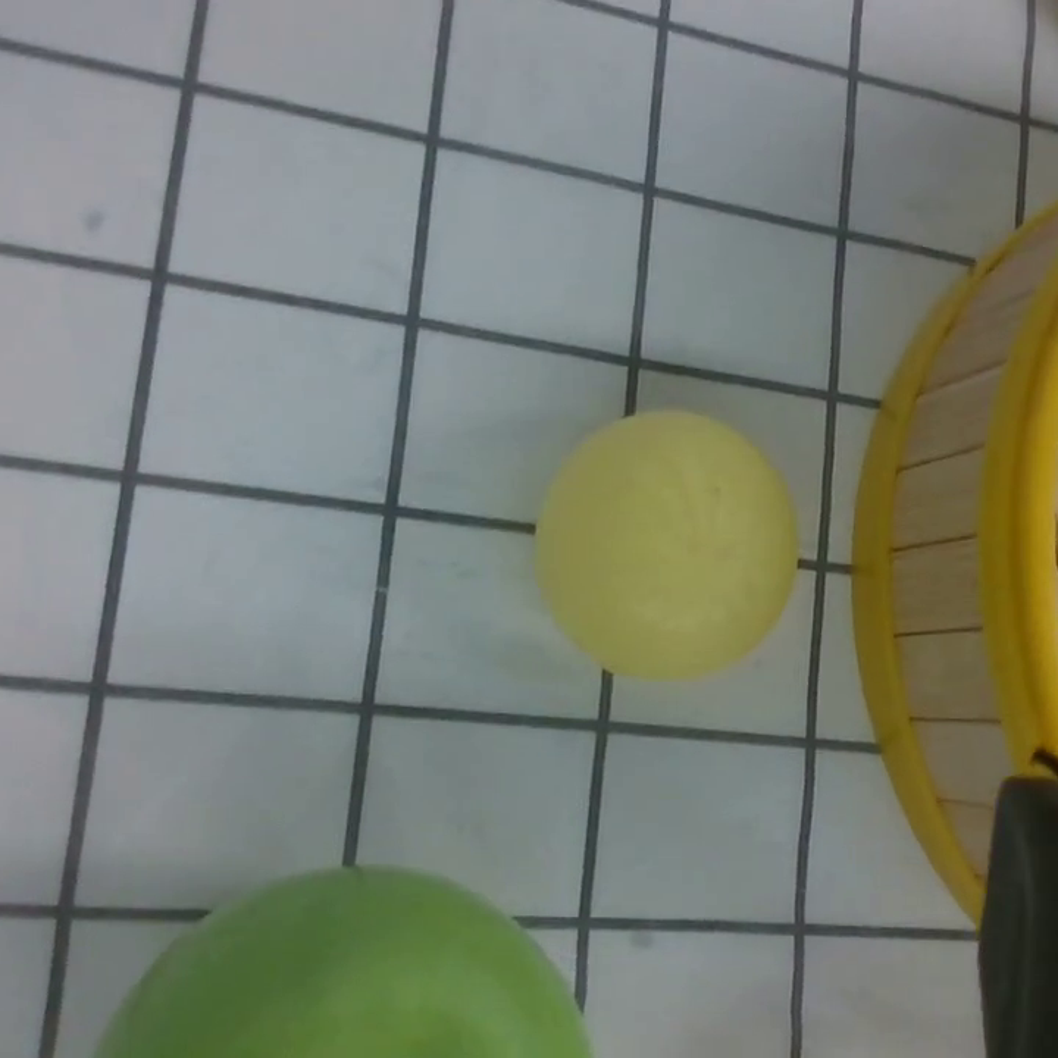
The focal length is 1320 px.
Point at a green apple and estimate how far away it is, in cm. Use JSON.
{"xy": [359, 964], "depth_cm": 19.2}
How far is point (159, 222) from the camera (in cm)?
25.9
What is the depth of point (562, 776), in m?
0.272
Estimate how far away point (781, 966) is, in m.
0.283
